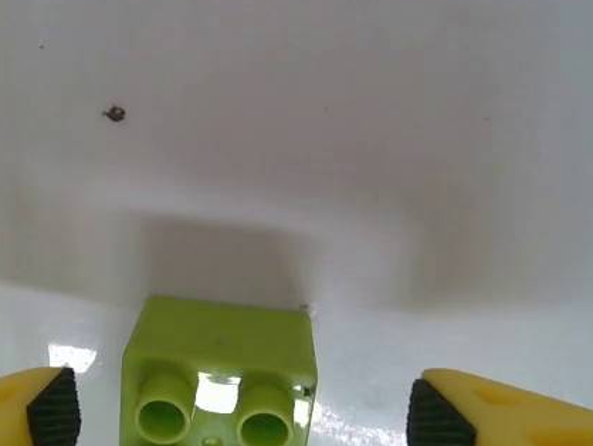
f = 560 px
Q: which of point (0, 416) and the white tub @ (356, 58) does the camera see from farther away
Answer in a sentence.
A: When point (0, 416) and the white tub @ (356, 58) are compared by camera distance, the farther is the white tub @ (356, 58).
